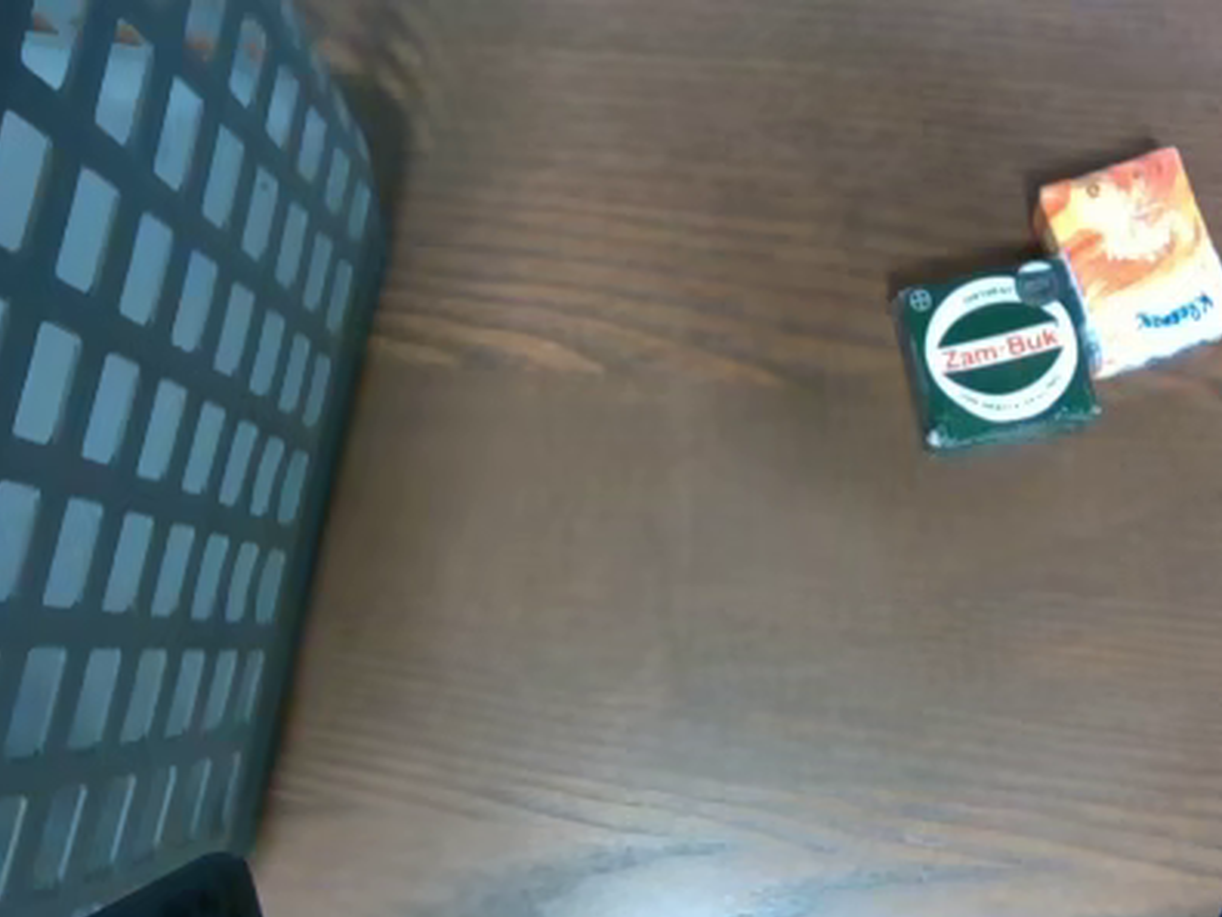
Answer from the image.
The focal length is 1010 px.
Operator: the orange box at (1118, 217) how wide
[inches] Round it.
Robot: About 2 in, judging by the image.
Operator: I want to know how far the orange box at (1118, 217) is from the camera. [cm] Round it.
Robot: The orange box at (1118, 217) sits about 37 cm away.
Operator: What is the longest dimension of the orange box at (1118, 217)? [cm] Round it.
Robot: I'd guess 7 cm.
